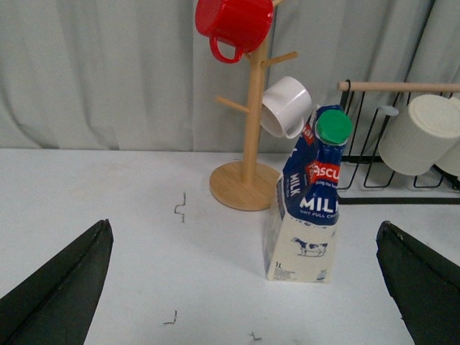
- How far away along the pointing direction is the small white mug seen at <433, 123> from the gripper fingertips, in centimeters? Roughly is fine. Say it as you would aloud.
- thirty-one centimetres
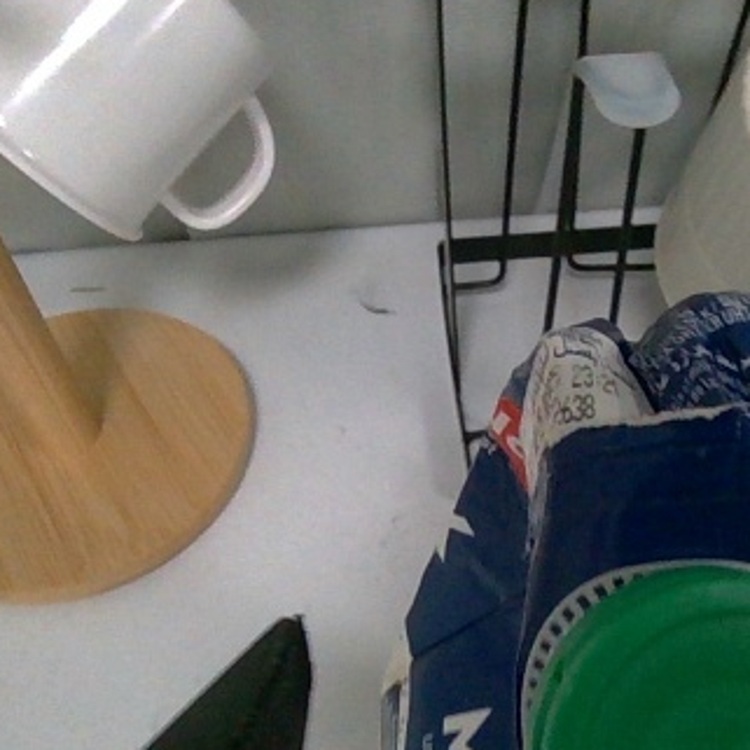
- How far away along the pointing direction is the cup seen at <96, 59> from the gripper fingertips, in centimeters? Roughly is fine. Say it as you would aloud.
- sixteen centimetres
